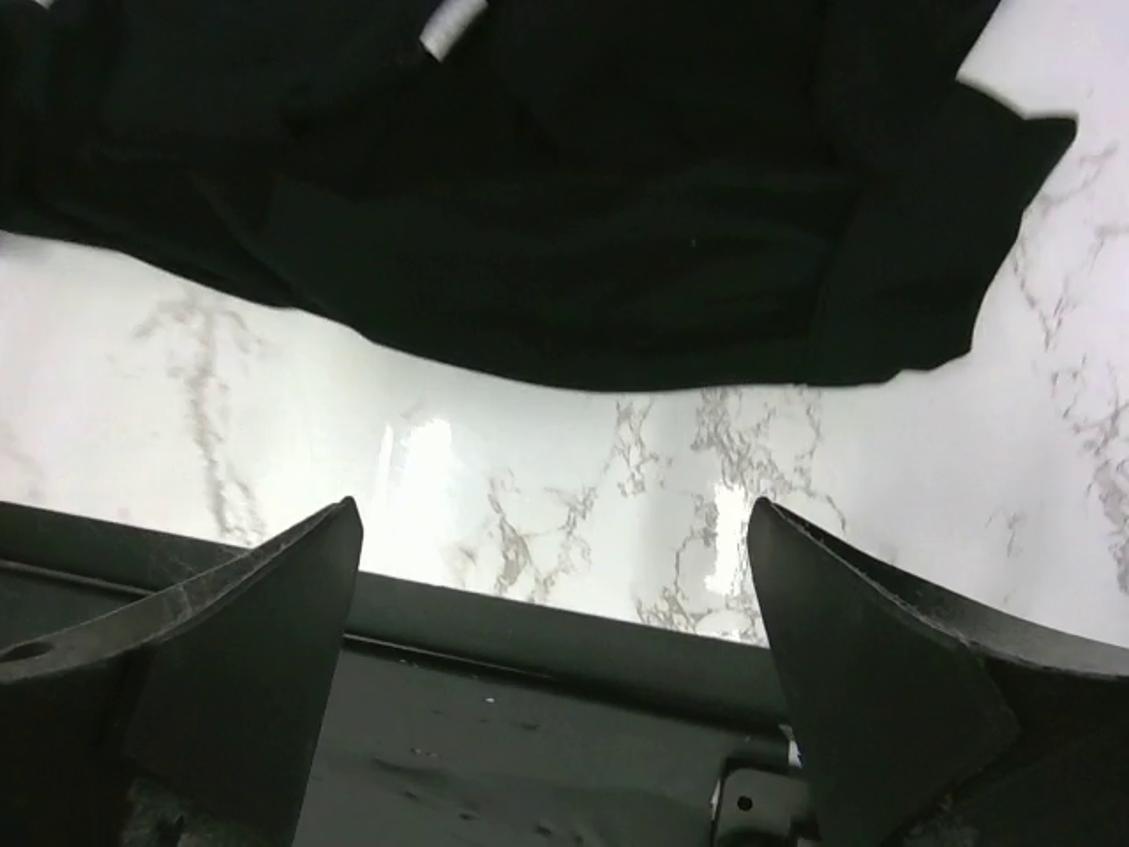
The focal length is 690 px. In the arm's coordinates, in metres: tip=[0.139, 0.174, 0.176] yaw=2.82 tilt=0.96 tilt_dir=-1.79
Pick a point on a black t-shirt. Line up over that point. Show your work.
Black t-shirt: at (565, 196)
Spot straight below the gripper: (610, 502)
Error right in the picture ≈ -0.014 m
Error up in the picture ≈ 0.124 m
Picture right, in the arm's axes = (cos(yaw), sin(yaw)) = (cos(2.82), sin(2.82)) = (-0.949, 0.316)
Picture up, in the arm's axes = (-sin(yaw), cos(yaw)) = (-0.316, -0.949)
Move = error right * picture right + error up * picture up = -0.014 * (-0.949, 0.316) + 0.124 * (-0.316, -0.949) = (-0.026, -0.122) m
Goal = tip + move = (0.139, 0.174) + (-0.026, -0.122) = (0.113, 0.052) m
Length of the move = sqrt((-0.026)^2 + (-0.122)^2) = 0.125 m
Lined up before the move (within 0.02 m)? 0.125 >= 0.02, so no
